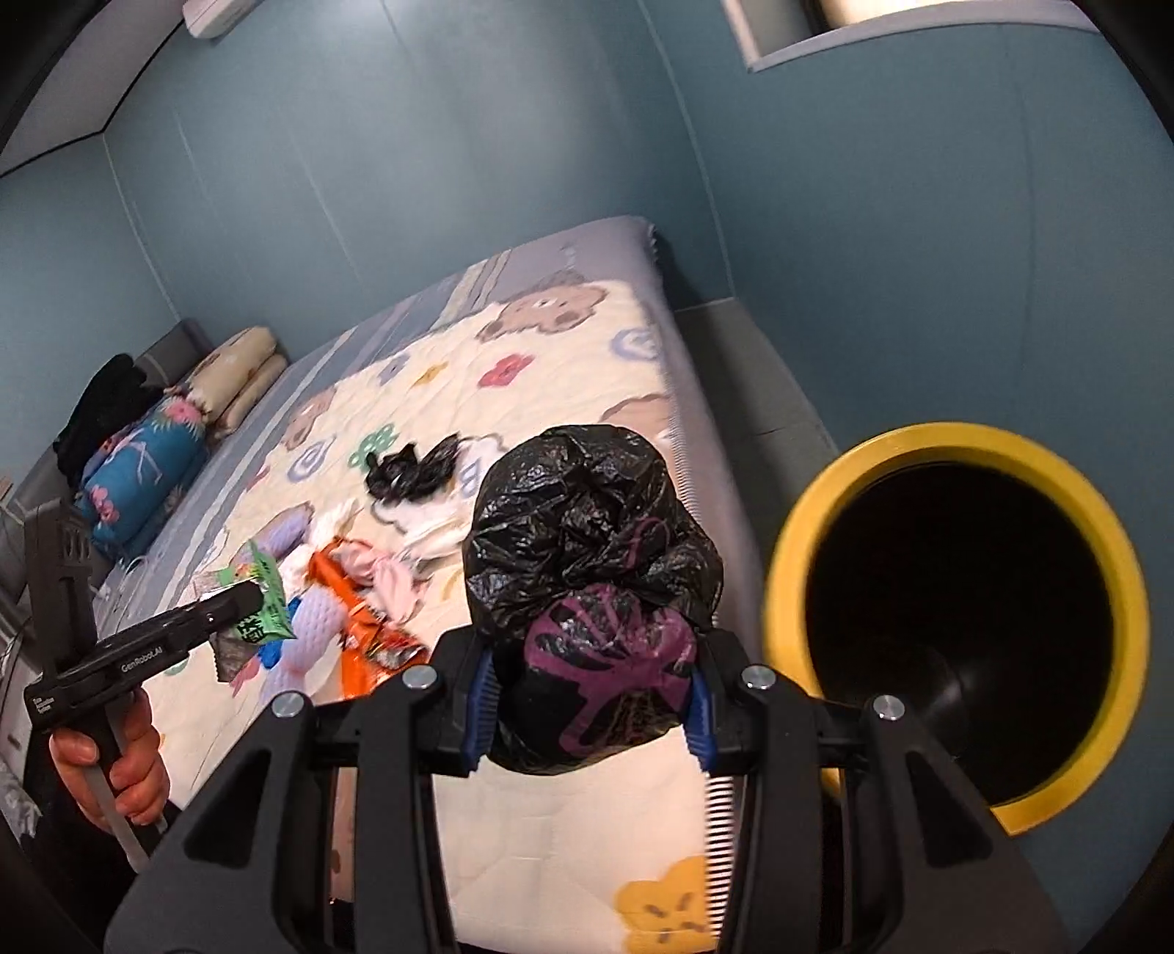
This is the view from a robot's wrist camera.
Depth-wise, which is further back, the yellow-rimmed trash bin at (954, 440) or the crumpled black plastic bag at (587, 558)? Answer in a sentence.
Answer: In terms of distance to the camera, between the yellow-rimmed trash bin at (954, 440) and the crumpled black plastic bag at (587, 558) the larger belongs to the yellow-rimmed trash bin.
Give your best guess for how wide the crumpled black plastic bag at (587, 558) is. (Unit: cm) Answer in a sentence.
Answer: The crumpled black plastic bag at (587, 558) has a width of 5.7 centimeters.
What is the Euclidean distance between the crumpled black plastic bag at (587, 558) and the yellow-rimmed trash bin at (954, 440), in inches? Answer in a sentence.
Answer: The direct distance between the crumpled black plastic bag at (587, 558) and the yellow-rimmed trash bin at (954, 440) works out to 11.9 inches.
